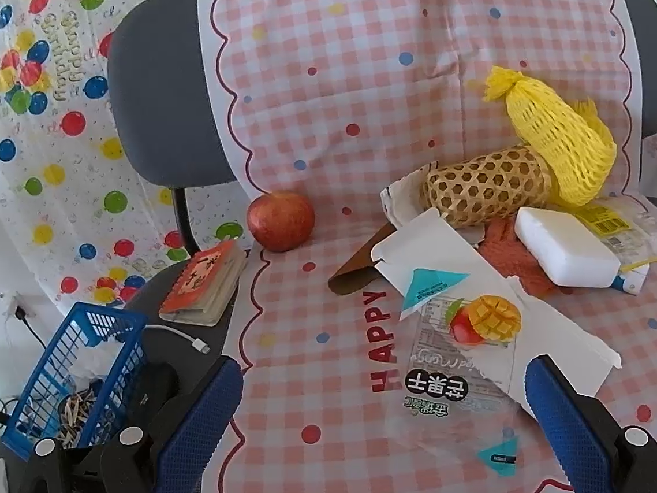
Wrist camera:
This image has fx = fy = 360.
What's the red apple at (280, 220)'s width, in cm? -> 8cm
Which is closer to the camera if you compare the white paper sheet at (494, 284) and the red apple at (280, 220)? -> the white paper sheet
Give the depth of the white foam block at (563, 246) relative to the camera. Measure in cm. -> 27cm
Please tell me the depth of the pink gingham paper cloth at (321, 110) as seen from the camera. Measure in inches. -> 14in
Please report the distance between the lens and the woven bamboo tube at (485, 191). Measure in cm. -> 37cm
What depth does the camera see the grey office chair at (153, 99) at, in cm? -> 33cm
